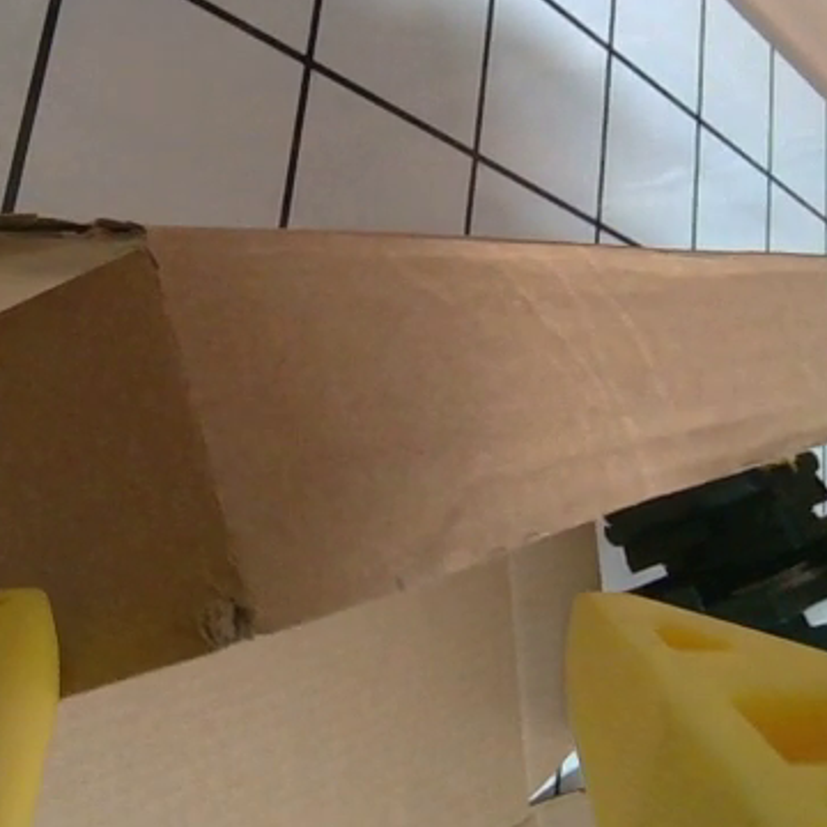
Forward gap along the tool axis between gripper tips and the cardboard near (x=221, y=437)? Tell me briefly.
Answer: Estimated 0.7cm.
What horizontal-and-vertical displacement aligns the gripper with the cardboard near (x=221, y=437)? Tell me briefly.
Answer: 0.9cm left and 2.0cm up, roughly.
